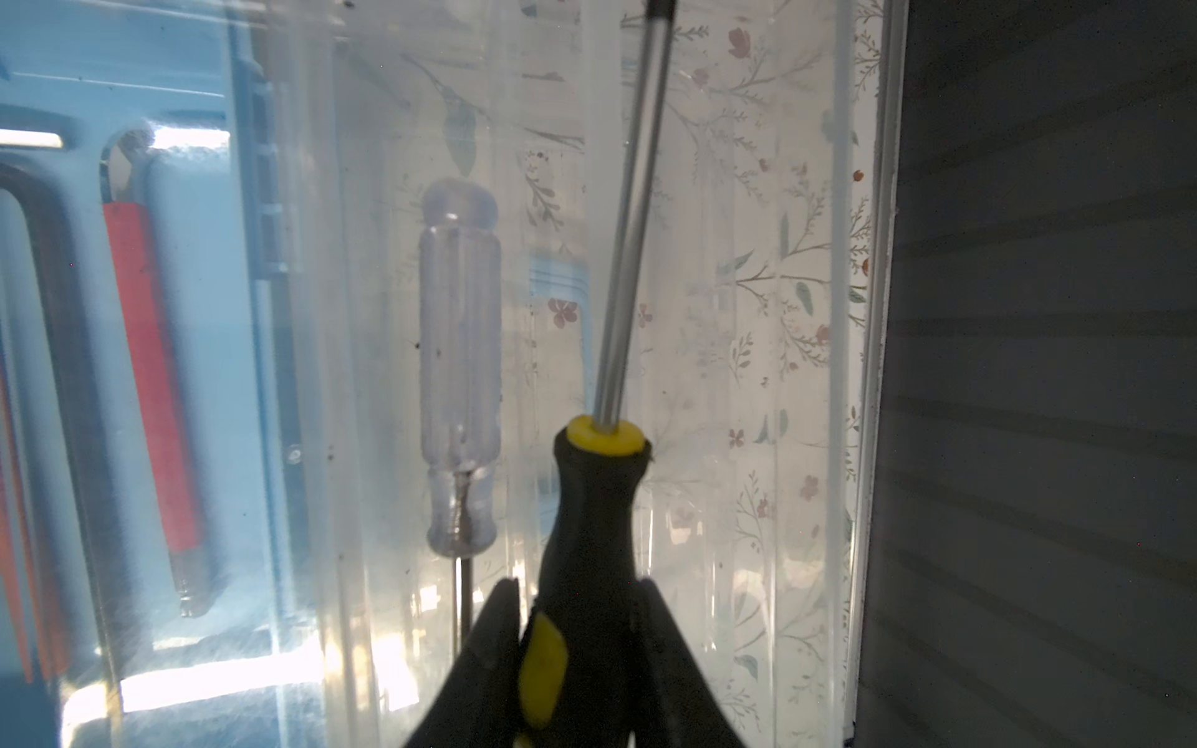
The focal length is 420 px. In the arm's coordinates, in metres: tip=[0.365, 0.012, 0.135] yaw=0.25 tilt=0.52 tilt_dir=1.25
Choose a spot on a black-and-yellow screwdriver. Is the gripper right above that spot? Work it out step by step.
Black-and-yellow screwdriver: at (596, 679)
Where the gripper would land: (572, 604)
Gap right in the image ≈ -0.004 m
Gap up in the image ≈ 0.003 m
Image right, in the arm's axes = (cos(yaw), sin(yaw)) = (cos(0.25), sin(0.25)) = (0.969, 0.247)
Image up, in the arm's axes = (-sin(yaw), cos(yaw)) = (-0.247, 0.969)
Move = gap right × image right + gap up × image up = -0.004 × (0.969, 0.247) + 0.003 × (-0.247, 0.969) = (-0.005, 0.002) m
Target = tip + move = (0.365, 0.012) + (-0.005, 0.002) = (0.360, 0.014) m
Distance to move = √((-0.005)² + 0.002²) = 0.005 m
Lined up (within 0.02 m)? 0.005 < 0.02, so yes
